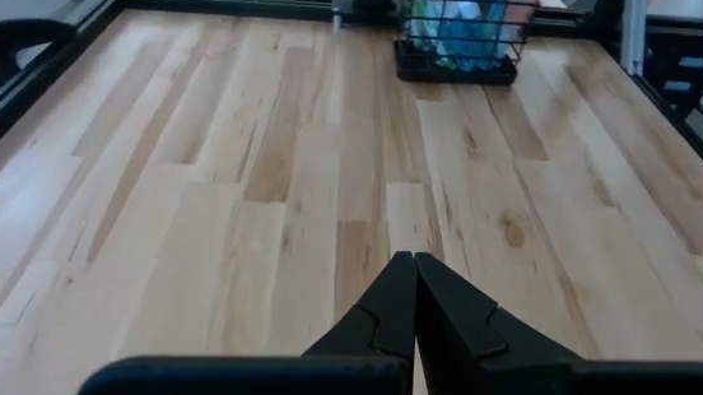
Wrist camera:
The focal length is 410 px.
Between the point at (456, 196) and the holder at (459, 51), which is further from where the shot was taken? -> holder at (459, 51)
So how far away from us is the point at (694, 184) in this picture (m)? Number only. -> 0.406
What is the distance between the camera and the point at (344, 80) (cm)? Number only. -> 51.0
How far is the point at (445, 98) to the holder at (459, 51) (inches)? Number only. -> 2.5
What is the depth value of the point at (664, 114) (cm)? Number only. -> 50.1
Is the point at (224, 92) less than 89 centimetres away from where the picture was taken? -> yep
